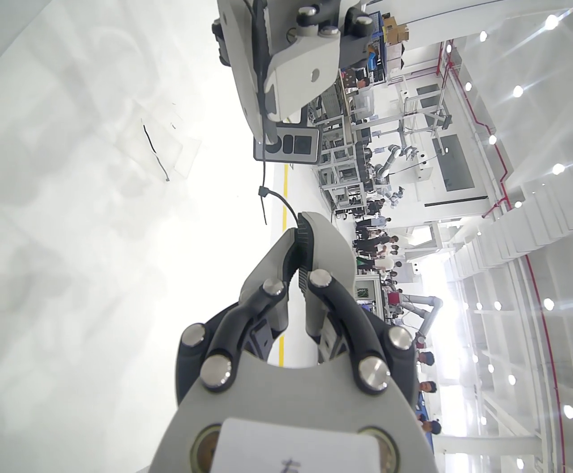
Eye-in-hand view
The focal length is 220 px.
What depth does the camera see pixel (498, 247) at? Roughly 4.69 m
What depth does the camera see pixel (456, 359) at? Roughly 6.11 m
What depth does the camera see pixel (129, 58) at? Roughly 0.30 m
What depth does the camera see pixel (506, 344) at? Roughly 5.01 m
What depth does the camera see pixel (477, 111) at? Roughly 5.65 m
What depth does the camera see pixel (490, 179) at? Roughly 5.48 m
Is pixel (144, 360) more distant from the camera than 0.4 m? Nope
